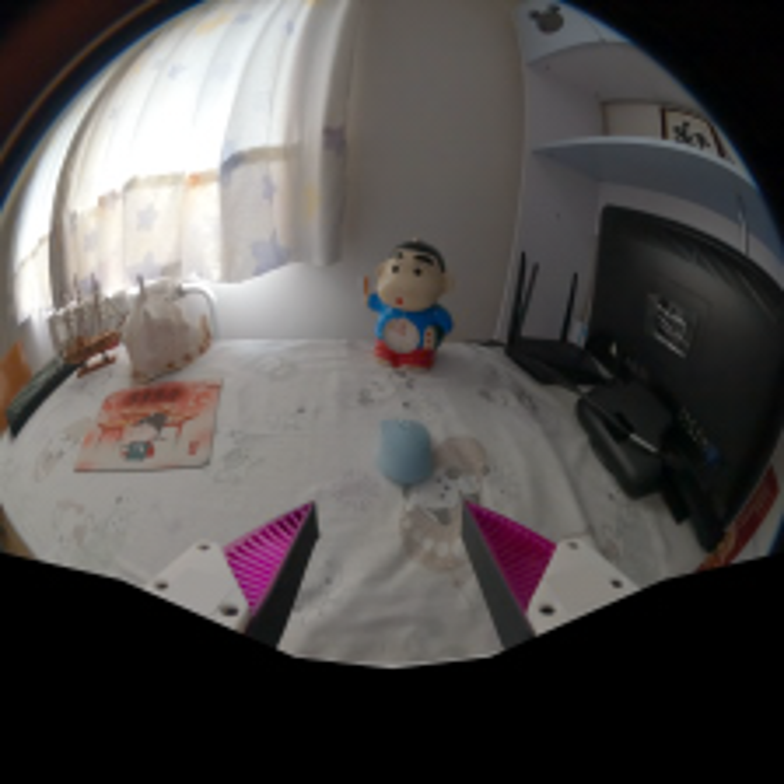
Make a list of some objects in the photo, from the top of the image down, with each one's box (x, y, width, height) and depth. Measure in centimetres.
1. cartoon boy figurine: [364, 242, 88, 129]; 43.9 cm
2. white teapot: [122, 276, 92, 106]; 41.9 cm
3. orange picture book: [74, 382, 146, 90]; 35.0 cm
4. cartoon boy figurine: [122, 413, 46, 49]; 31.8 cm
5. light blue object: [378, 420, 56, 66]; 32.9 cm

